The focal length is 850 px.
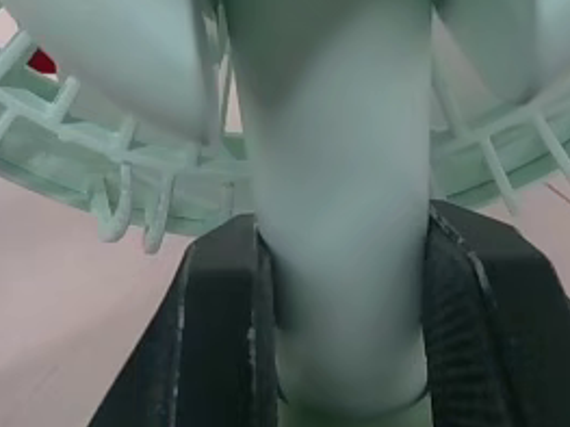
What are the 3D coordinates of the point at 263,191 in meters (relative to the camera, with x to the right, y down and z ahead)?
(-0.002, -0.002, 0.080)

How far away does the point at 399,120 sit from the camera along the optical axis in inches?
2.95

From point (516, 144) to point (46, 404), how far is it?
0.581 feet

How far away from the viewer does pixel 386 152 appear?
0.249ft

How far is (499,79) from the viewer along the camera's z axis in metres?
0.07

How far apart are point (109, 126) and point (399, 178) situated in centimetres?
3.8

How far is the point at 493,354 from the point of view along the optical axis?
0.07 m

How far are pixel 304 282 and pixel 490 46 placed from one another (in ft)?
0.10

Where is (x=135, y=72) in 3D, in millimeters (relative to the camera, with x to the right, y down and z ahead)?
(-11, -10, 61)

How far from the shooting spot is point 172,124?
0.07 m

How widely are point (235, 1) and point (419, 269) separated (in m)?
0.03

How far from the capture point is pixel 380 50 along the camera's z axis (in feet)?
0.23

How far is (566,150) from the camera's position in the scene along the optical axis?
103 millimetres

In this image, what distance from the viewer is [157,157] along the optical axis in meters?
0.10

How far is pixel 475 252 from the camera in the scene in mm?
73

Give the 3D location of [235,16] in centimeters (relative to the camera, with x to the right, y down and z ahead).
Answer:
(-0.4, -1.6, 7.0)
